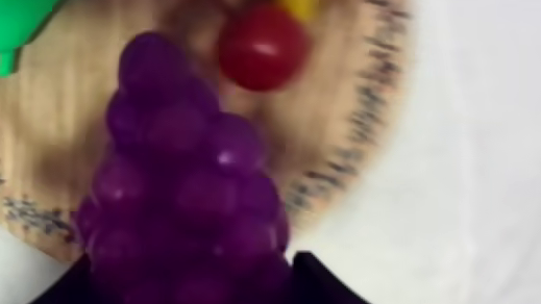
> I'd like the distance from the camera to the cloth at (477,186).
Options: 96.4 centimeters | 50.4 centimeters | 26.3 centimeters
26.3 centimeters
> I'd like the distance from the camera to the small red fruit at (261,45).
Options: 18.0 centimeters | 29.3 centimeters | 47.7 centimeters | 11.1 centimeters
18.0 centimeters
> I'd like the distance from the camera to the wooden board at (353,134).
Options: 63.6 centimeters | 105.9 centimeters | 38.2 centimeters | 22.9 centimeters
22.9 centimeters
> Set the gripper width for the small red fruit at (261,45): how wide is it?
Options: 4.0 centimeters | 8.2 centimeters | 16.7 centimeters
4.0 centimeters
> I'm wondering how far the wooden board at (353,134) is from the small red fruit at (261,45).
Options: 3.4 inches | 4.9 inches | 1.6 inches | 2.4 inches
3.4 inches
